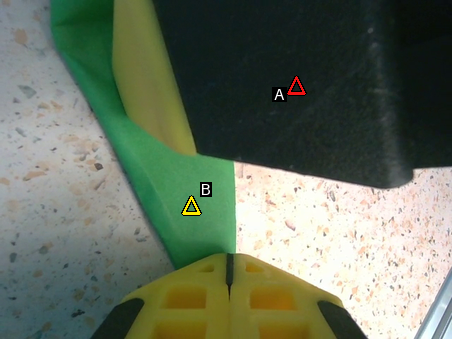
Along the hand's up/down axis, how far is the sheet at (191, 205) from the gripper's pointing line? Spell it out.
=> two centimetres up
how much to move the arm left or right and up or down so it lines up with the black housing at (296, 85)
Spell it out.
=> one centimetre to the right, seven centimetres up
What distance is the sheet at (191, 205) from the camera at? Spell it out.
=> nine centimetres
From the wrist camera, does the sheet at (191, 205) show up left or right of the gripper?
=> left
